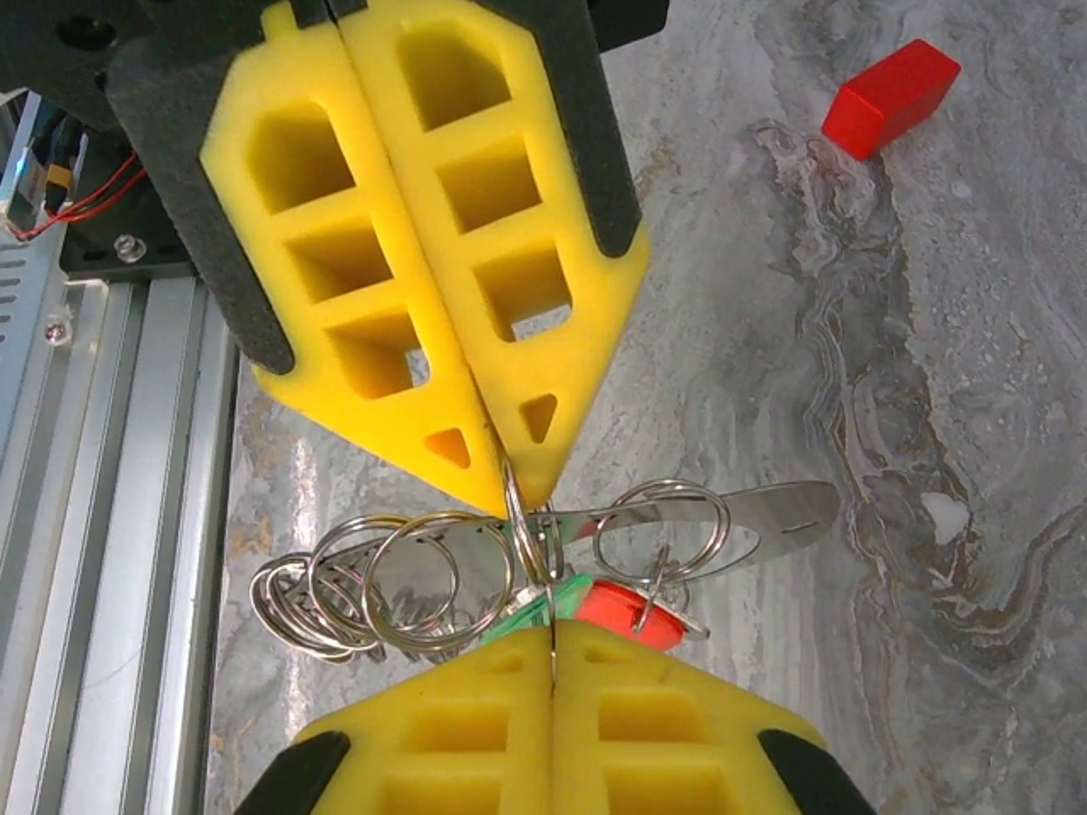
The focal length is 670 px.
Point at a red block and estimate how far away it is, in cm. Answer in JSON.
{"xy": [901, 92], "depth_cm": 32.8}
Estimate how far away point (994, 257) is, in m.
0.321
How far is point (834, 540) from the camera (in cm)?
26.4
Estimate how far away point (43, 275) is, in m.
0.319
